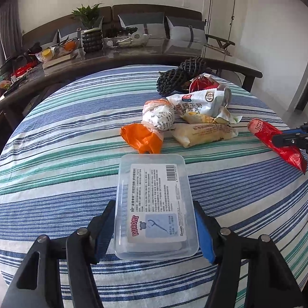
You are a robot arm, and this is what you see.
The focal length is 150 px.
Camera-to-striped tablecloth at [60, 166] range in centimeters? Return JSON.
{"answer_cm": 15.7}
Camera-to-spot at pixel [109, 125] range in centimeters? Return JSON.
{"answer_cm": 20.7}
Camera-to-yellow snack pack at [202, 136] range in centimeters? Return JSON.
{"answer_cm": 17.5}
